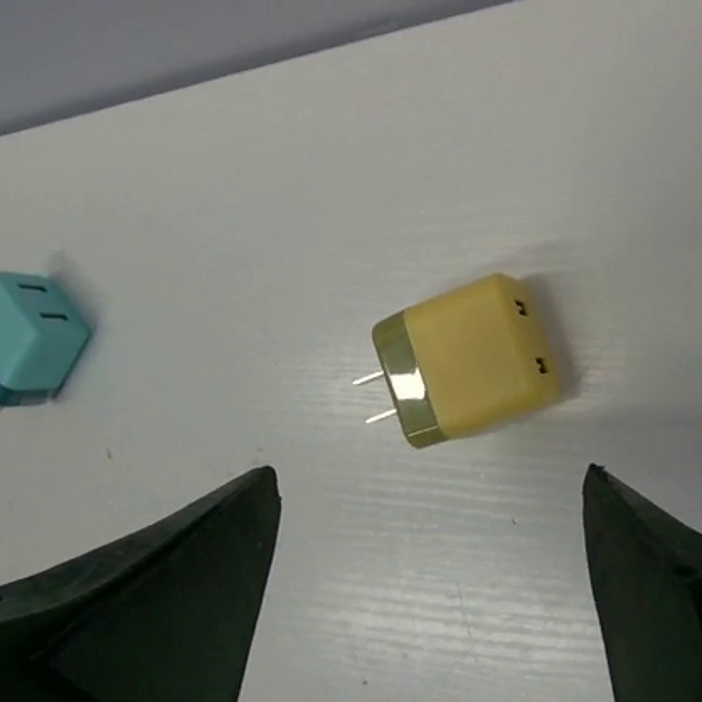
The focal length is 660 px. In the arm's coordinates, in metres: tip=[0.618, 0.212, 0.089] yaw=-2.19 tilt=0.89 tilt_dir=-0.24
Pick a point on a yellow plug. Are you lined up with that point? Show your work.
Yellow plug: pixel (465, 357)
Where the gripper would land if lowered straight down: (528, 445)
Offset right in the picture ≈ -0.010 m
Offset up in the picture ≈ 0.027 m
Picture right, in the arm's axes = (cos(yaw), sin(yaw)) = (cos(-2.19), sin(-2.19)) = (-0.580, -0.814)
Picture up, in the arm's axes = (-sin(yaw), cos(yaw)) = (0.814, -0.580)
Move = offset right × picture right + offset up × picture up = -0.010 × (-0.580, -0.814) + 0.027 × (0.814, -0.580) = (0.028, -0.008) m
New position = tip + move = (0.618, 0.212) + (0.028, -0.008) = (0.646, 0.204) m
Length of the move = √(0.028² + (-0.008)²) = 0.029 m
Lined up (within 0.02 m)? 0.029 ≥ 0.02, so no
